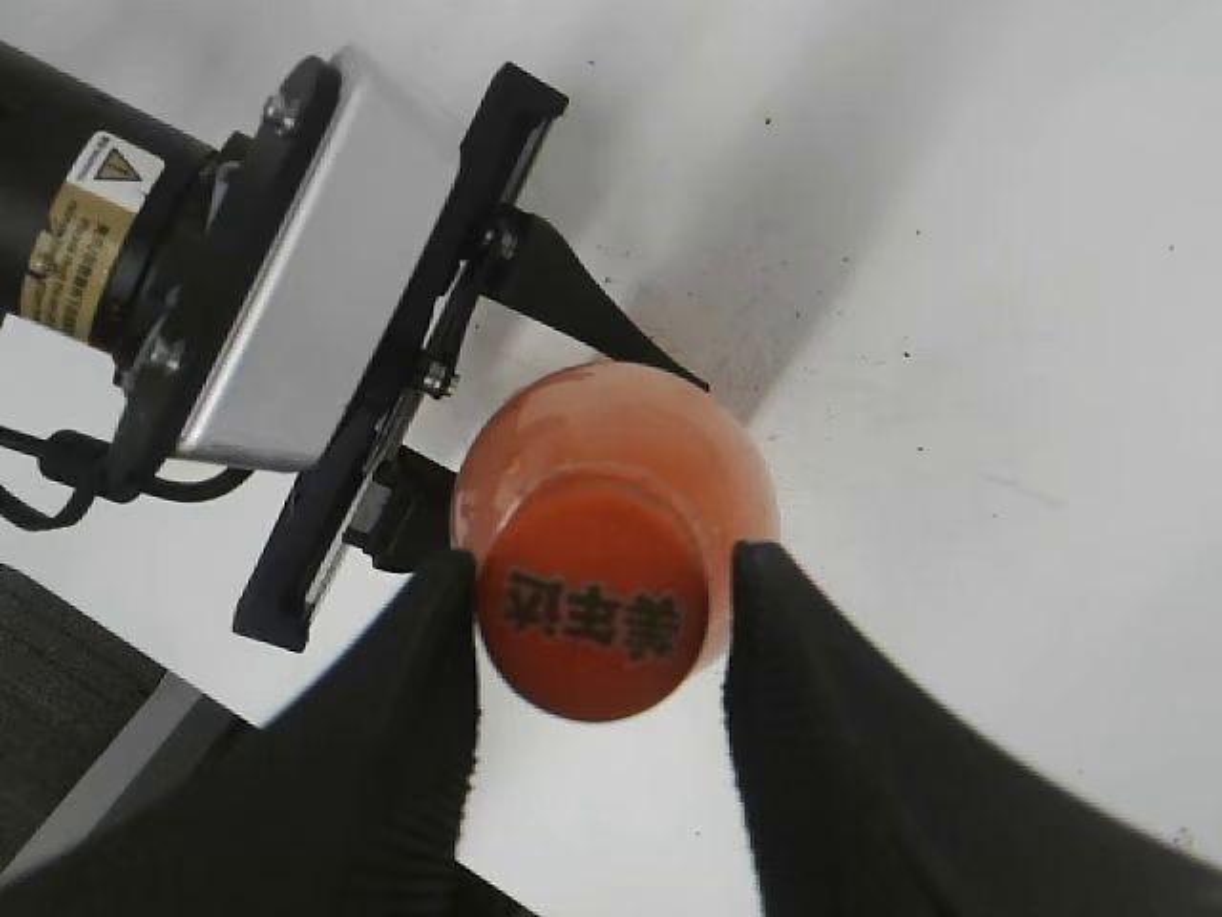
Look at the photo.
If the label at [111, 176] slides left in the image, does the sideways gap between it and the bottle at [608, 491] get smaller?
No.
To tow the label at [111, 176] farther from the bottle at [608, 491], which way should the robot drag it, left or right?
Left.
Which of the label at [111, 176] or the orange cap at [592, 574] could a straight wire from the camera reach using the shorter length?
The orange cap.
